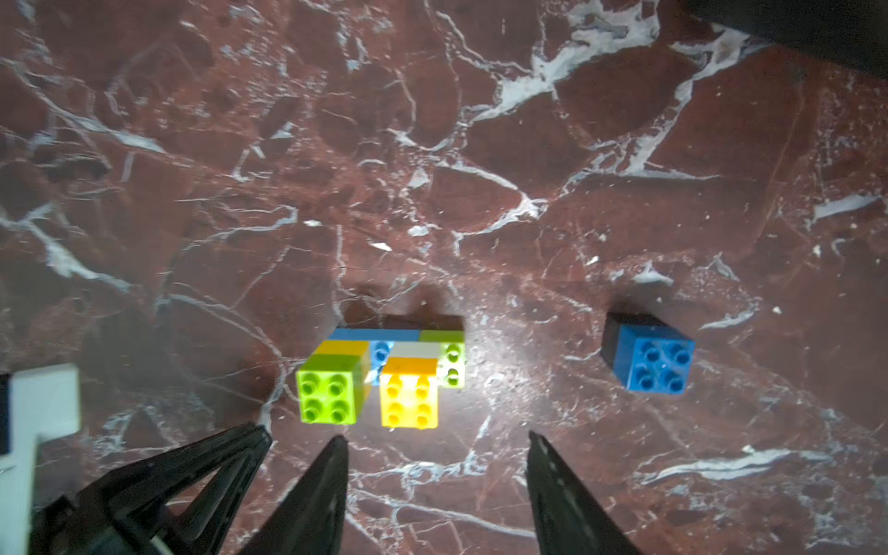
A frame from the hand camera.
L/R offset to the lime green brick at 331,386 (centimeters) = left by 6
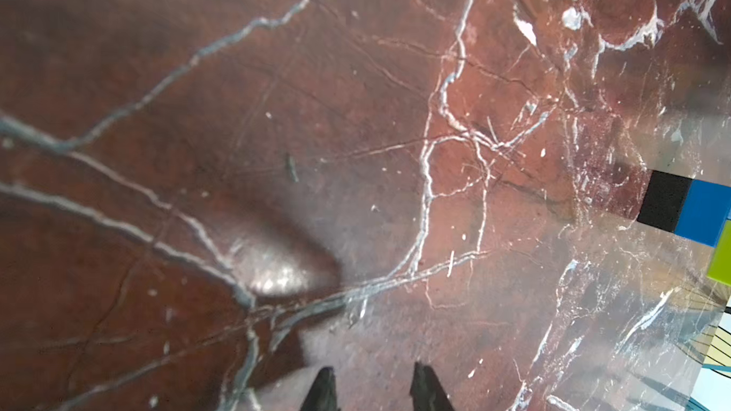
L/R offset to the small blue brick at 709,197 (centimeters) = right by 19
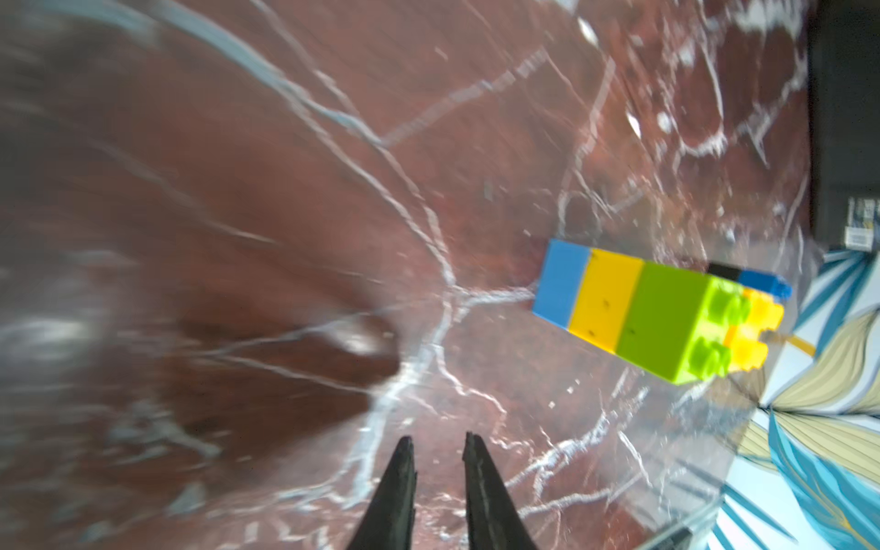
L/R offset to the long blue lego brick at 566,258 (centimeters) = right by 5
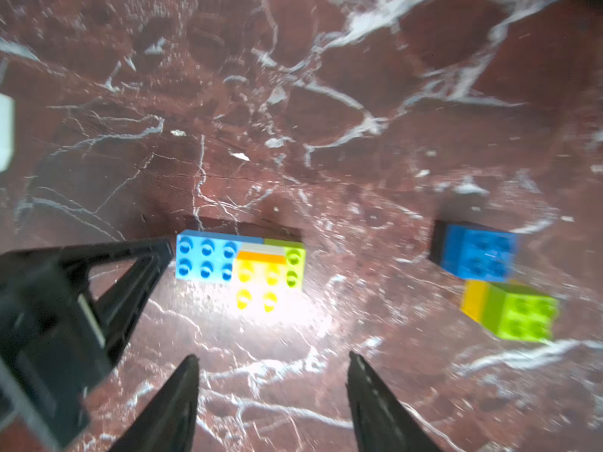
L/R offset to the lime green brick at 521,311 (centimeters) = right by 17
